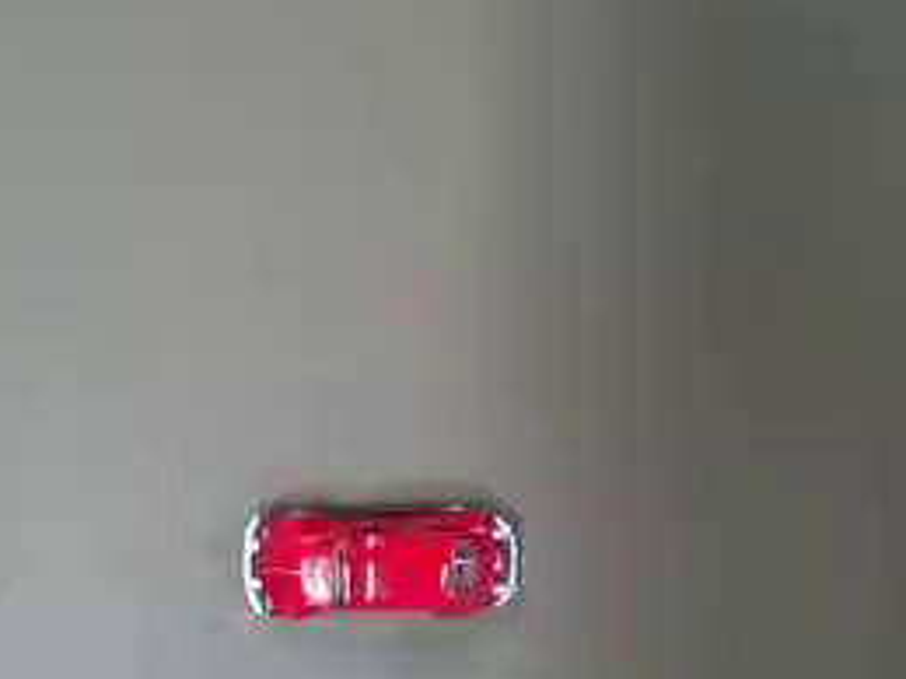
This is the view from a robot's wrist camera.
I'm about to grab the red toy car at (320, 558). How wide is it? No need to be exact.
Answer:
approx. 43 millimetres
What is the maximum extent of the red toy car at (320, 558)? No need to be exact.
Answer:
approx. 117 millimetres
